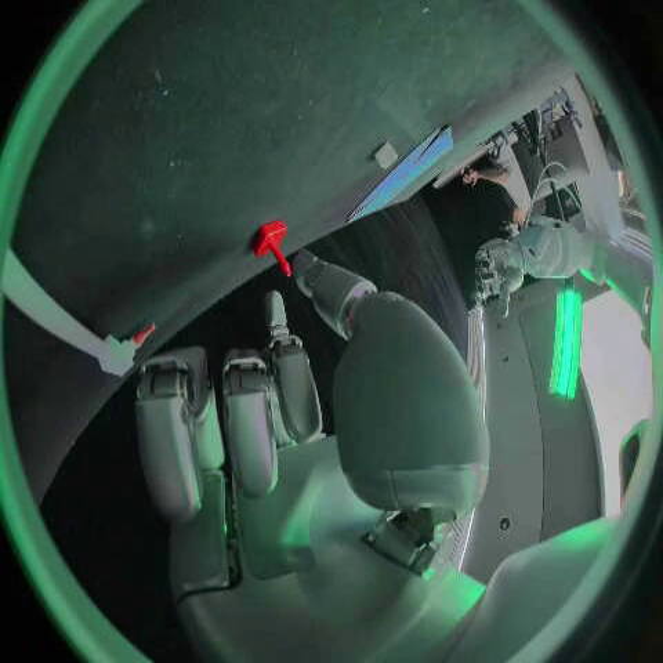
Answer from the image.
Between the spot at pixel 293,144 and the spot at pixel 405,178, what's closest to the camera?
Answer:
The spot at pixel 293,144
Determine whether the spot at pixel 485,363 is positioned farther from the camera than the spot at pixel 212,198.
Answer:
Yes
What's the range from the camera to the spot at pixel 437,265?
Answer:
1.71 m
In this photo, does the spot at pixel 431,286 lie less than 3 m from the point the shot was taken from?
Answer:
Yes
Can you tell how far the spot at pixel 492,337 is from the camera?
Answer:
1.68 m
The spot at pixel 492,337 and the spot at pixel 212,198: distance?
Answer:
2.57 m
